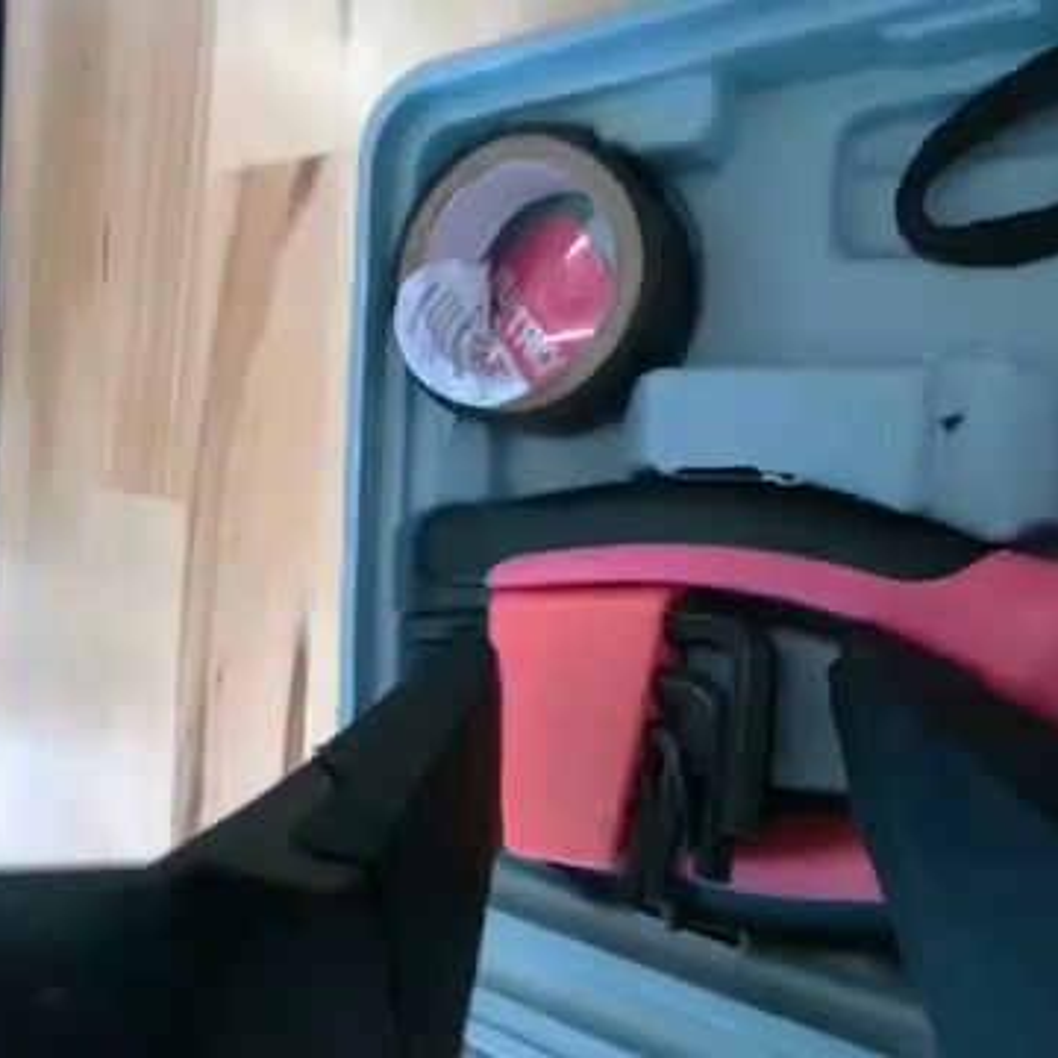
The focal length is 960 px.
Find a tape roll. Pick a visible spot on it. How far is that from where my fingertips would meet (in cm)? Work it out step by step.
Where the fingertips would meet: pixel (683, 693), depth ≈ 10.9 cm
Tape roll: pixel (539, 321), depth ≈ 13.5 cm
Forward = object depth - fingertip depth = 13.5 - 10.9 = 2.6 cm
Right of the fingertips ≈ -1.8 cm
Down from the fingertips ≈ -4.8 cm
Straight-line distance = √(forward² + right² + down²) = √(2.6² + (-1.8)² + (-4.8)²) = 5.7 cm
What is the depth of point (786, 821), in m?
0.113
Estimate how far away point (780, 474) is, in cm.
11.2
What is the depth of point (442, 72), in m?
0.147
